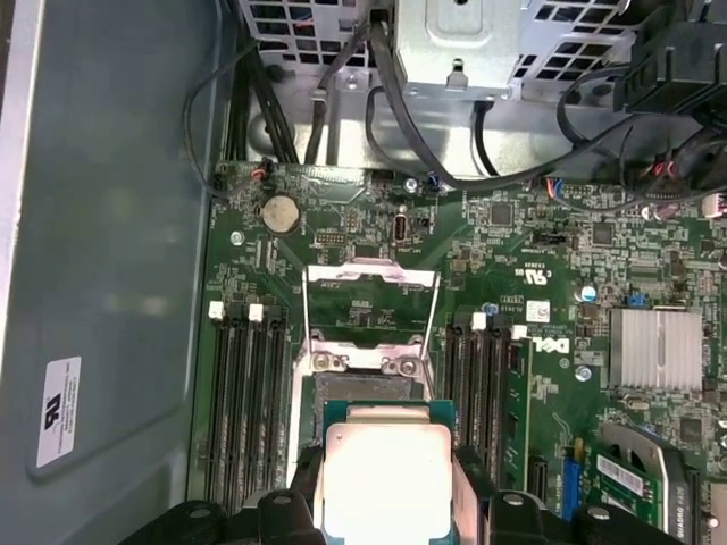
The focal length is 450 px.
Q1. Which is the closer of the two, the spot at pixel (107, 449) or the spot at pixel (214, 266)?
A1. the spot at pixel (107, 449)

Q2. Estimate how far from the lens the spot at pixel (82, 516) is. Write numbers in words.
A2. one hundred forty-nine millimetres

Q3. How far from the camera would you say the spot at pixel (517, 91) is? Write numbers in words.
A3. two hundred seventy-one millimetres

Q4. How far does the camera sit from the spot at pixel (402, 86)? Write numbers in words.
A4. one hundred eighty-one millimetres

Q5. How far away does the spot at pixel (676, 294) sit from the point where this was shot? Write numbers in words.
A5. two hundred fifty millimetres

